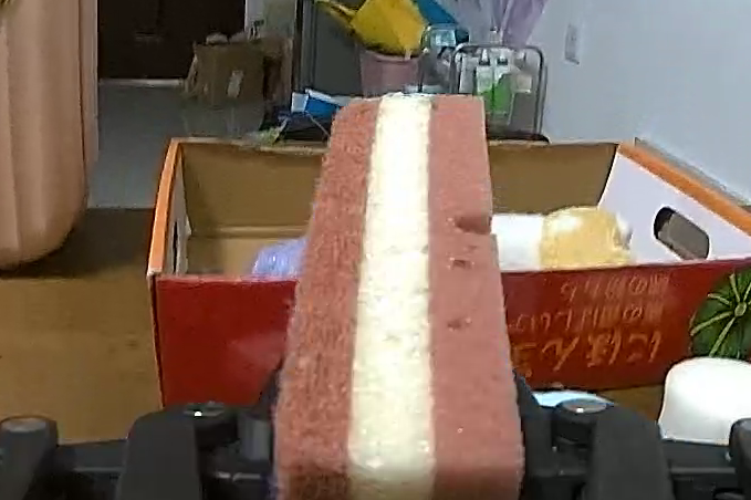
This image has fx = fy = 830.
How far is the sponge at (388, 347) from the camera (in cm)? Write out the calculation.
Physical size ≈ 3.1 cm
Opposite edges: (285, 351), (510, 344)
Size in the image = √((510 - 285)² + (351 - 344)²) = 225 px
Distance from the camera = focal length × physical size / size in the image = 830 × 3.1 / 225 = 11.4 cm
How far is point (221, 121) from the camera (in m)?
3.910
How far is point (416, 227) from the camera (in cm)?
13.6
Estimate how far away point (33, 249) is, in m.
0.474
